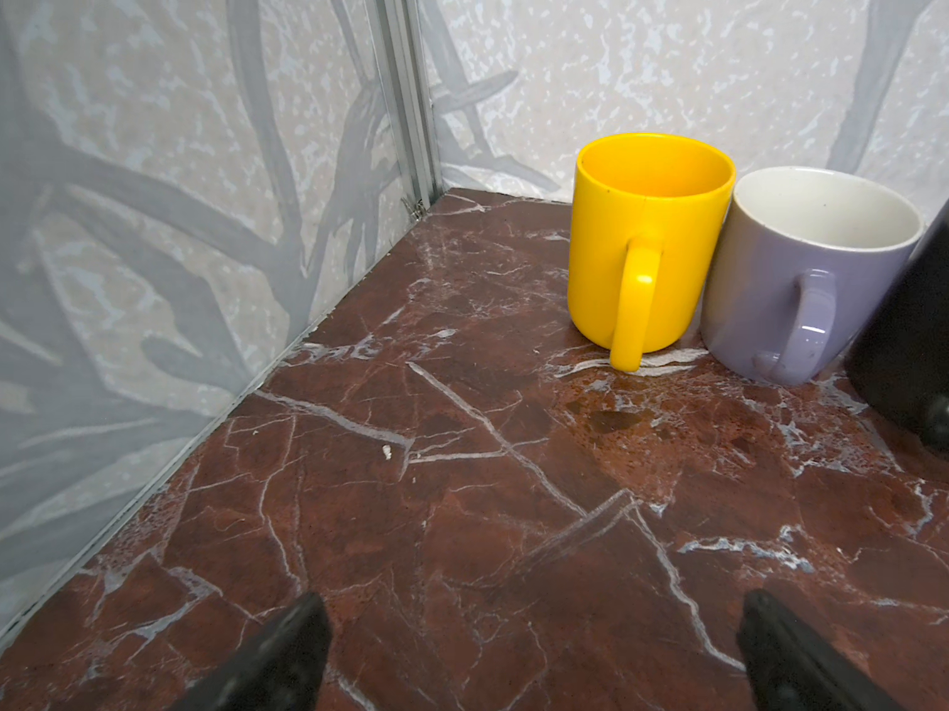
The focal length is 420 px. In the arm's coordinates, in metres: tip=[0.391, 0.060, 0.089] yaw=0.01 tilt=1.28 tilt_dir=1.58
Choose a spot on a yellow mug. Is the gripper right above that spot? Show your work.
Yellow mug: pixel (649, 242)
Where the gripper would land: (535, 706)
Error right in the image ≈ 0.056 m
Error up in the image ≈ 0.146 m
Image right, in the arm's axes = (cos(yaw), sin(yaw)) = (cos(0.01), sin(0.01)) = (1.000, 0.010)
Image up, in the arm's axes = (-sin(yaw), cos(yaw)) = (-0.010, 1.000)
Move = error right × image right + error up × image up = 0.056 × (1.000, 0.010) + 0.146 × (-0.010, 1.000) = (0.055, 0.147) m
Goal = tip + move = (0.391, 0.060) + (0.055, 0.147) = (0.446, 0.207) m
Length of the move = √(0.055² + 0.147²) = 0.157 m
Lined up (within 0.02 m)? 0.157 ≥ 0.02, so no
